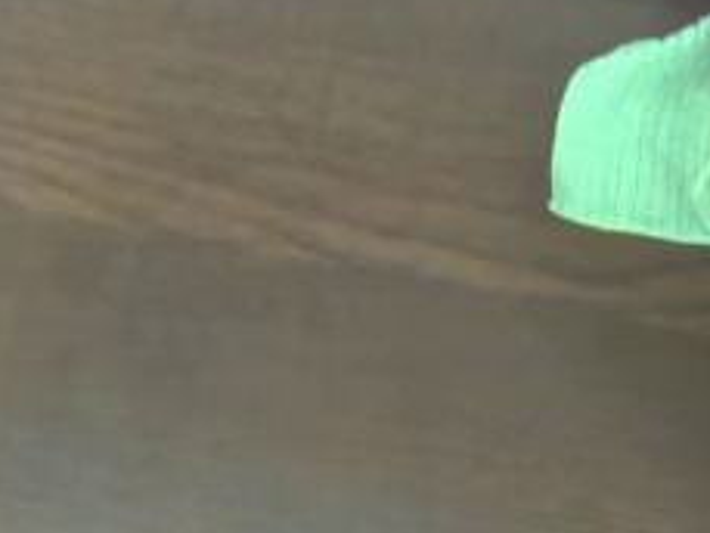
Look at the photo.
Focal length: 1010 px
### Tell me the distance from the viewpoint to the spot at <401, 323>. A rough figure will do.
Close to 0.49m.

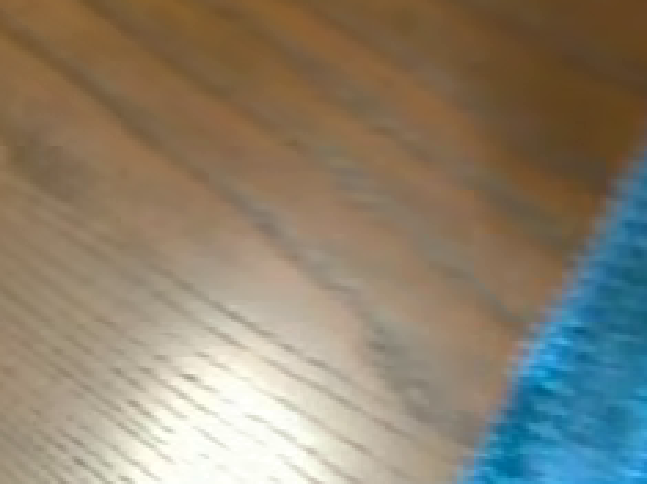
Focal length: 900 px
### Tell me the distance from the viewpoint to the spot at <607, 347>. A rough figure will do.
Close to 0.14m.

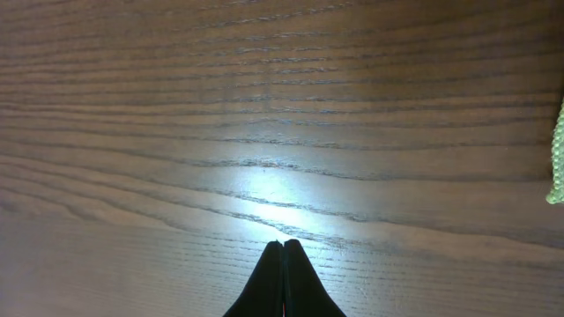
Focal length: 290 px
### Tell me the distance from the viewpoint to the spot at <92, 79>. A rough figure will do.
Close to 0.18m.

